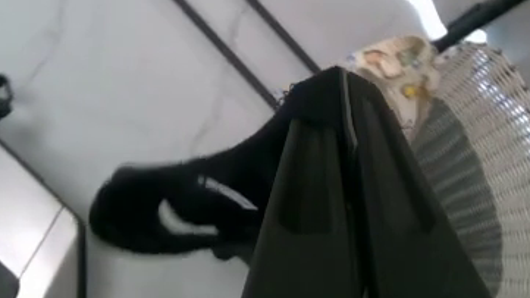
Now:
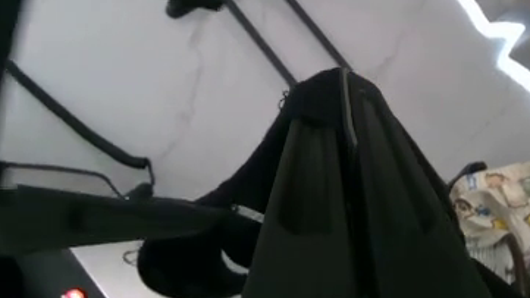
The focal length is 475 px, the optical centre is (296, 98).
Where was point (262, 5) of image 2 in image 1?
out of view
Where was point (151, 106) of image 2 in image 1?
[10, 25]
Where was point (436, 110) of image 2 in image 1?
[327, 20]
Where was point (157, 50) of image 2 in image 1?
out of view
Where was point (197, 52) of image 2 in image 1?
out of view
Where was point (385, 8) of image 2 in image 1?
out of view
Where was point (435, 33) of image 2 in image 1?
out of view
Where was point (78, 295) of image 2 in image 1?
out of view
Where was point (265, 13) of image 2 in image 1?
out of view
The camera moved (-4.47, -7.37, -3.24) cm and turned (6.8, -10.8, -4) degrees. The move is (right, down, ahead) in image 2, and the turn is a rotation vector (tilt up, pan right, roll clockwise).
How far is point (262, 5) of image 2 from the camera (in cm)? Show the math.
Same point in image 1: out of view, so can't triangulate
Estimated depth: about 118.0 cm
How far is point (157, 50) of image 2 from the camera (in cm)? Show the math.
Same point in image 1: out of view, so can't triangulate
Estimated depth: about 105.2 cm
